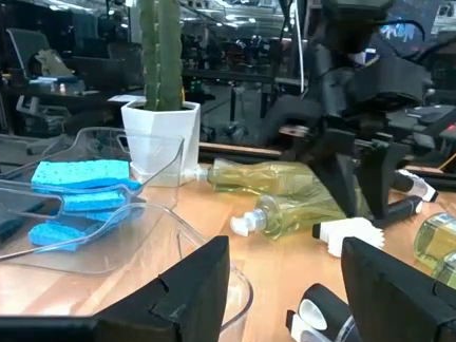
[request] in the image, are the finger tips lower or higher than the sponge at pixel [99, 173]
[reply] The finger tips are lower in the image.
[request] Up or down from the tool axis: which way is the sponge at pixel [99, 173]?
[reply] Move down.
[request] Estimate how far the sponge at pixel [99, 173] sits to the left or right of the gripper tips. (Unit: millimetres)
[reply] Something like 200 mm left.
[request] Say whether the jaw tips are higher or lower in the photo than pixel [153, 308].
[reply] In the photo, the jaw tips appear higher than pixel [153, 308].
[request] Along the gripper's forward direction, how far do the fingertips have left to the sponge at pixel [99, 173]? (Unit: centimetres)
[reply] Approximately 29.7 cm.
